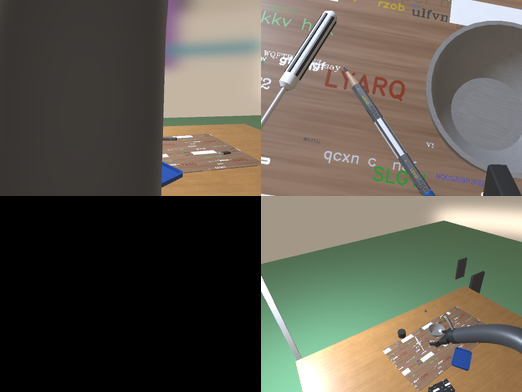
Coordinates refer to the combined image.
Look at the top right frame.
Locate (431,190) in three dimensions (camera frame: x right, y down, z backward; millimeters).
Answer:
(26, 59, -229)

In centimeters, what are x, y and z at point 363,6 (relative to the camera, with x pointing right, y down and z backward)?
(-2.1, -7.0, -27.5)

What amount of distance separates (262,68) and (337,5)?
0.073 meters

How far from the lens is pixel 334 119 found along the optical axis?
0.240 meters

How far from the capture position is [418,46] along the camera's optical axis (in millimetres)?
266

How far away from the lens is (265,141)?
230 millimetres

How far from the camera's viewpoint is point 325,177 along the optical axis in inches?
8.89

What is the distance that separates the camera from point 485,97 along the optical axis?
0.826 feet

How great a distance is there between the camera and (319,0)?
273mm

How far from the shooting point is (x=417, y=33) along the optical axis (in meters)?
0.270

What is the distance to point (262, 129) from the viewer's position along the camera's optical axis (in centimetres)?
23.3
